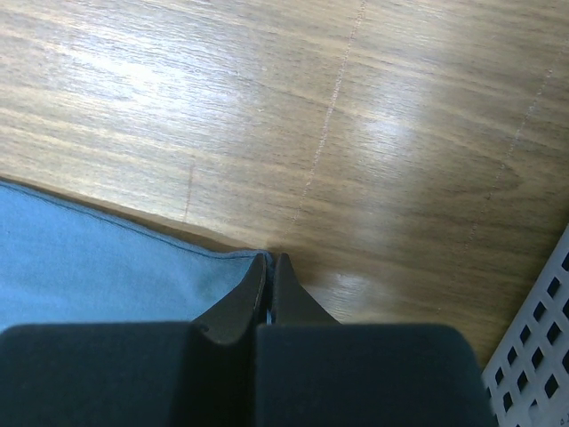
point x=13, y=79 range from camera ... 144 mm
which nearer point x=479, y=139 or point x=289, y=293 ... Point x=289, y=293
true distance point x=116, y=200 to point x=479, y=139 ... 153 mm
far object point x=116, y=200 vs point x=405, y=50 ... Point x=116, y=200
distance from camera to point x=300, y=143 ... 140 mm
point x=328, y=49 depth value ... 128 mm
